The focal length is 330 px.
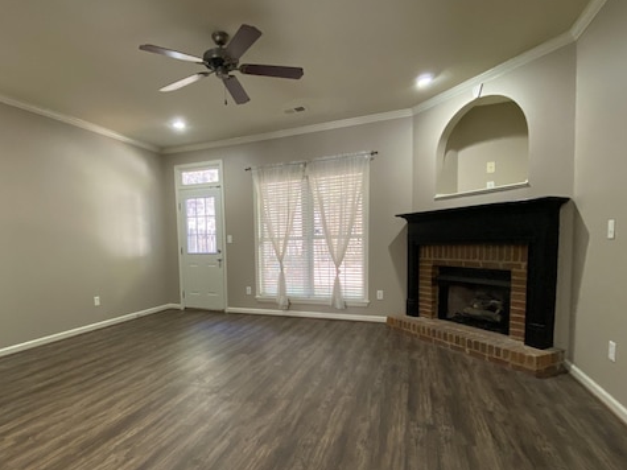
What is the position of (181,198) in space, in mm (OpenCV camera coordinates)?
(-2304, -602, 5555)

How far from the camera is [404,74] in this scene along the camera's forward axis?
3.63 metres

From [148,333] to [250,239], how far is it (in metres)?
2.05

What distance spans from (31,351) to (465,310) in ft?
16.1

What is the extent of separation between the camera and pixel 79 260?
3.98 m

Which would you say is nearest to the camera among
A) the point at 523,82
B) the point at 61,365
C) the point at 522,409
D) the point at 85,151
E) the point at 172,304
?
the point at 522,409

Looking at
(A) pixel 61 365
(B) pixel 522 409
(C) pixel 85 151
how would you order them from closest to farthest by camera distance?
(B) pixel 522 409 < (A) pixel 61 365 < (C) pixel 85 151

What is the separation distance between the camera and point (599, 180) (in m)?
2.74

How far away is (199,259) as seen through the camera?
17.9 feet

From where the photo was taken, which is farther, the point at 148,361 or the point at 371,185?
the point at 371,185

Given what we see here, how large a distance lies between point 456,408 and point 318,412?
0.93m

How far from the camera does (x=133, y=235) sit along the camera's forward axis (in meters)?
4.91

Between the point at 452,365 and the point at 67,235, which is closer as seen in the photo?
the point at 452,365

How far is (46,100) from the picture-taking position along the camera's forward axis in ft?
11.5

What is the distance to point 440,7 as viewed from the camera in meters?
2.65

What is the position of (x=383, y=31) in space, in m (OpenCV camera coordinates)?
(0.51, -1.56, 2.85)

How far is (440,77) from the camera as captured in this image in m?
3.76

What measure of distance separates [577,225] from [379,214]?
209 centimetres

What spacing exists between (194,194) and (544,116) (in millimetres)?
4569

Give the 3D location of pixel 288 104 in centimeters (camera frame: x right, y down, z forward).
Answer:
(-34, -152, 413)

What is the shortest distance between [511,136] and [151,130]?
4.54 m

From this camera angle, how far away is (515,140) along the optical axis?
4.13 meters

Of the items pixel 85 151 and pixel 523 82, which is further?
pixel 85 151
